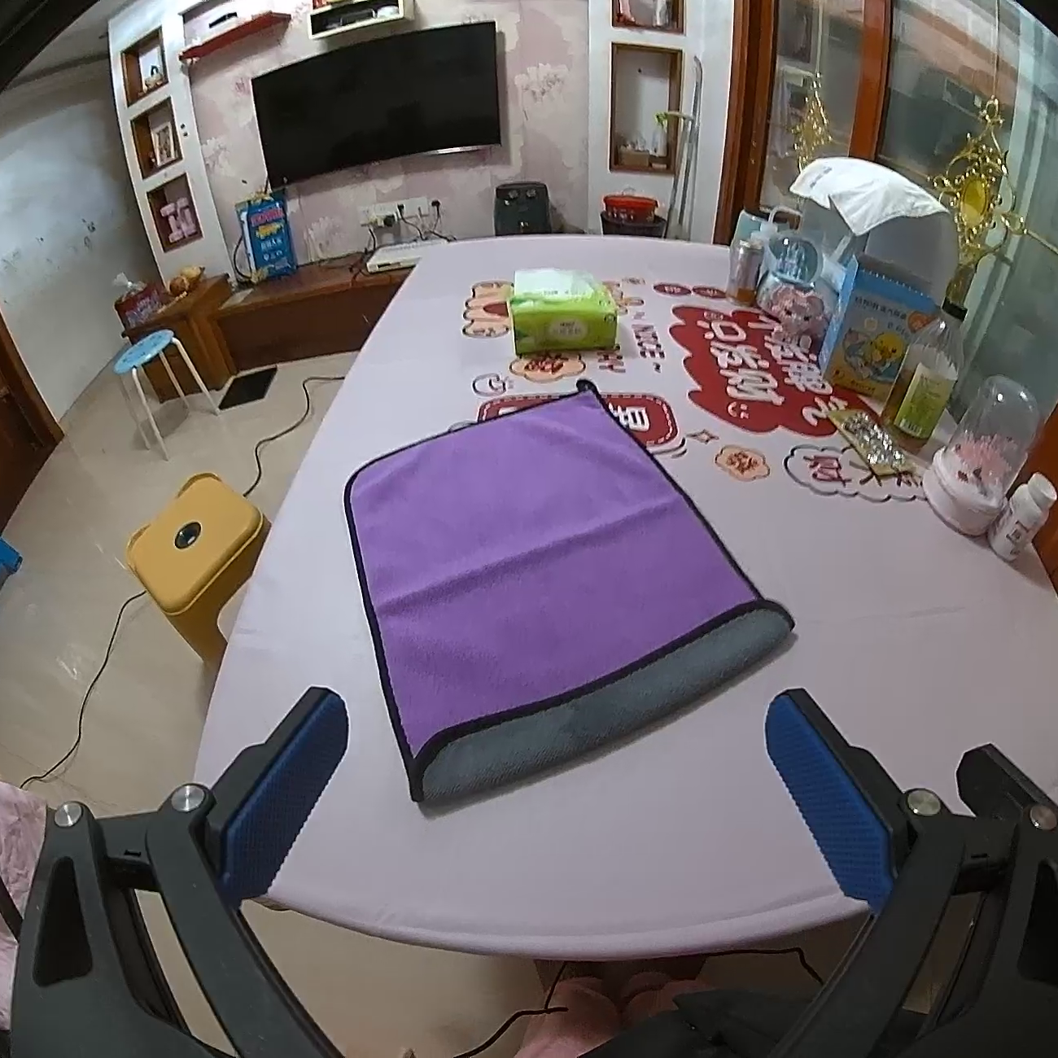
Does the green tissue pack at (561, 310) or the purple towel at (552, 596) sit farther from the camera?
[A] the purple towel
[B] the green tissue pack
B
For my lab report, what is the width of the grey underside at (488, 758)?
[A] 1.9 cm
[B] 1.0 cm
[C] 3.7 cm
C
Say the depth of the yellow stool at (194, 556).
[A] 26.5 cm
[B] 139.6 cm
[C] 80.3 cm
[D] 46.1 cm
C
